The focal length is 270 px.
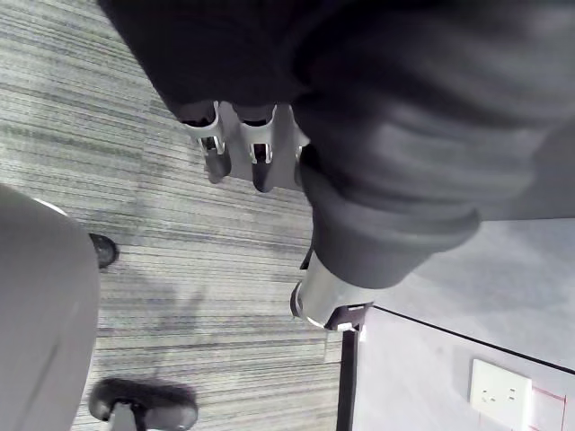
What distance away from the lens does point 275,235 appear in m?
0.643

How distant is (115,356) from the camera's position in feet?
1.649

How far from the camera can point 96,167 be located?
1.597ft

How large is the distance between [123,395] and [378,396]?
0.545m

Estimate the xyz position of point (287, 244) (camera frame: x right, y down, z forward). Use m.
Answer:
(-0.017, 0.048, 0.659)

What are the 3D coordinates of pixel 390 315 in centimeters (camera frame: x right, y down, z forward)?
(22.8, 21.6, 64.9)

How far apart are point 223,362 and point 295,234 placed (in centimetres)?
32.4

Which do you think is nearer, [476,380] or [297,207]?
[476,380]

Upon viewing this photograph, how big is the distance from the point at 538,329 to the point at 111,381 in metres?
0.714

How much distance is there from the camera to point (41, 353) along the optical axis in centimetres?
13.7

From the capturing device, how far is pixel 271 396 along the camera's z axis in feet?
2.109

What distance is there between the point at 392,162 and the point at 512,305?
0.523 meters

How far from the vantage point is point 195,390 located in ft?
1.854

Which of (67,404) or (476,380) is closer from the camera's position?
(67,404)

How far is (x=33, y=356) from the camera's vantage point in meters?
0.133

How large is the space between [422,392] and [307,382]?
0.883 feet

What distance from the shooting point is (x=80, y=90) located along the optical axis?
1.557 feet

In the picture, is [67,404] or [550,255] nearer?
[67,404]

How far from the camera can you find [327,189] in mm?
62

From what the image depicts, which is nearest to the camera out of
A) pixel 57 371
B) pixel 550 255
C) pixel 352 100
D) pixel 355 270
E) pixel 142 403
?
pixel 352 100

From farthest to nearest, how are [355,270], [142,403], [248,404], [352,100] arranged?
[248,404]
[142,403]
[355,270]
[352,100]

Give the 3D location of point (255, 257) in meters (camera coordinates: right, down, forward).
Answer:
(-0.090, 0.074, 0.622)

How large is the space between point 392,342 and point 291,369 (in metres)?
0.249
